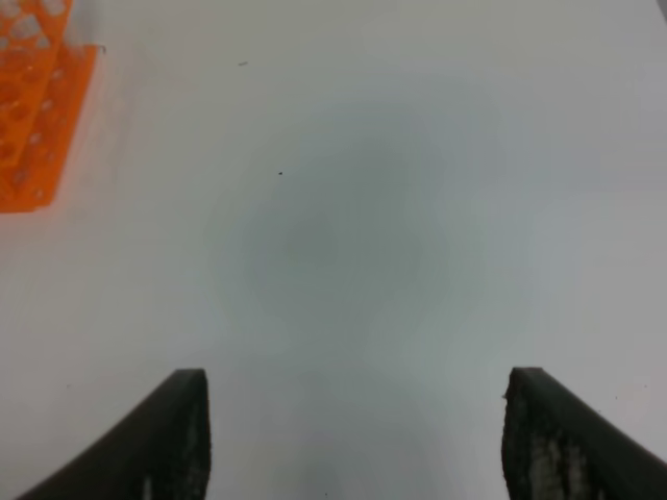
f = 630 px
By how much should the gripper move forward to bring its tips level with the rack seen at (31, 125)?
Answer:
32 cm
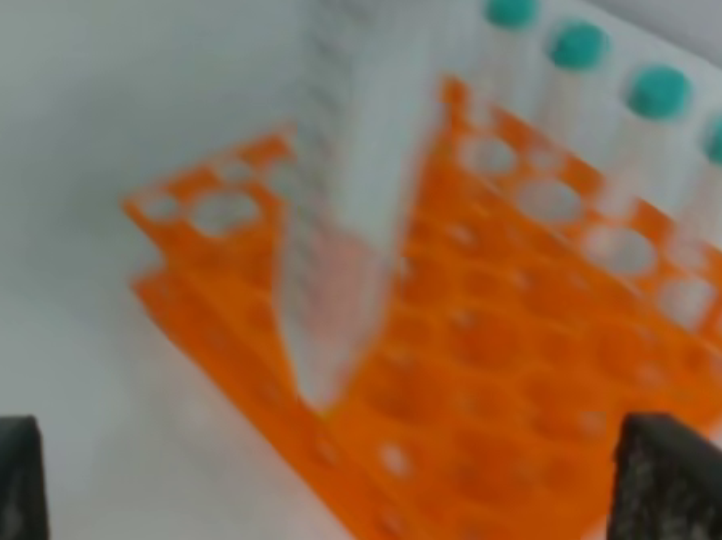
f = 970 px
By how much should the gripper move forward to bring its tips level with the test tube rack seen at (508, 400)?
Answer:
18 cm
